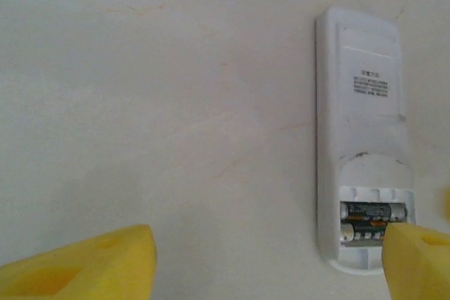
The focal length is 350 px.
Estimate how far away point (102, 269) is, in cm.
6.8
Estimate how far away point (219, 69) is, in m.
0.18
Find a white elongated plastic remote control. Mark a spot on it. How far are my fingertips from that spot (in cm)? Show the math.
Where the fingertips would meet: pixel (269, 242), depth ≈ 9.4 cm
White elongated plastic remote control: pixel (364, 178), depth ≈ 18.0 cm
Ahead = object depth − fingertip depth = 18.0 − 9.4 = 8.6 cm
Right of the fingertips ≈ 5.1 cm
Down from the fingertips ≈ -0.1 cm
Total distance = √(ahead² + right² + down²) = √(8.6² + 5.1² + (-0.1)²) = 10.0 cm
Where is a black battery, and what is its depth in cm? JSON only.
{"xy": [353, 210], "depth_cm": 17.6}
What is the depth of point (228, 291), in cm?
16.0
